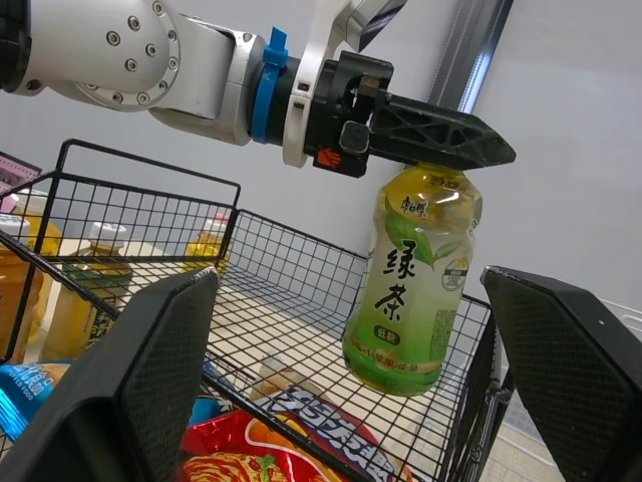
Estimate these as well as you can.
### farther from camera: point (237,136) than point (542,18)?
No.

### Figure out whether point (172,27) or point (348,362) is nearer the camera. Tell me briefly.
Measured from the camera, the closer of point (348,362) and point (172,27) is point (172,27).

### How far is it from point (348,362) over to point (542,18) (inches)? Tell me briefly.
Point (348,362) and point (542,18) are 29.4 in apart.

